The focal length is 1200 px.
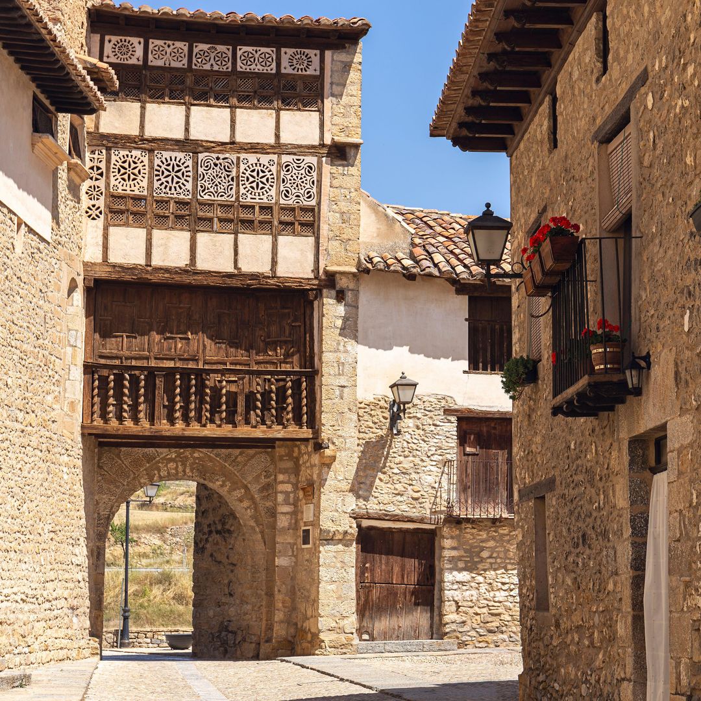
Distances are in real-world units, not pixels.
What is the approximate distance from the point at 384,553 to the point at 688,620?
12992 mm

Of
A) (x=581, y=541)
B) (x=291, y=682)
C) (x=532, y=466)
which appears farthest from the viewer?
(x=291, y=682)

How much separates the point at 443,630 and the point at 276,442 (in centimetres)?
404

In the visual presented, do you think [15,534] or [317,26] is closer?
[15,534]

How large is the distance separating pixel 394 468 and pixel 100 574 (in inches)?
193

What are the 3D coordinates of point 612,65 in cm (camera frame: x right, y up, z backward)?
(186, 202, -851)

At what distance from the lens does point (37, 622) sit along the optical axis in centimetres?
1512

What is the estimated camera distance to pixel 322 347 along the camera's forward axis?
61.0ft

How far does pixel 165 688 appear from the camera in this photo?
13156mm

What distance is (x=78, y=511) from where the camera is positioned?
56.8 feet

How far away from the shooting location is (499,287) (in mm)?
19781

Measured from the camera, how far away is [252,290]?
725 inches

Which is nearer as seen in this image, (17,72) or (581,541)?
(581,541)

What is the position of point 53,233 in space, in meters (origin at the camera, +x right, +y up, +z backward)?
(-3.99, 1.57, -16.12)

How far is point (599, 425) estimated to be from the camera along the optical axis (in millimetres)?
8719

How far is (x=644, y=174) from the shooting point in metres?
7.65

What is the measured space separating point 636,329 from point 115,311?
38.4ft

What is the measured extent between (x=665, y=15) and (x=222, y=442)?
12.8 metres

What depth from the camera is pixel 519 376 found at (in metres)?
11.2

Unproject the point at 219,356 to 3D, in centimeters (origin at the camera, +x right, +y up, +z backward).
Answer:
(-200, -9, -1823)

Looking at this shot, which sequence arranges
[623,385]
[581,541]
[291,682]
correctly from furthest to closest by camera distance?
[291,682], [581,541], [623,385]

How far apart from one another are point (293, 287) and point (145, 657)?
8076 millimetres

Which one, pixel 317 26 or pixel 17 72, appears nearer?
pixel 17 72
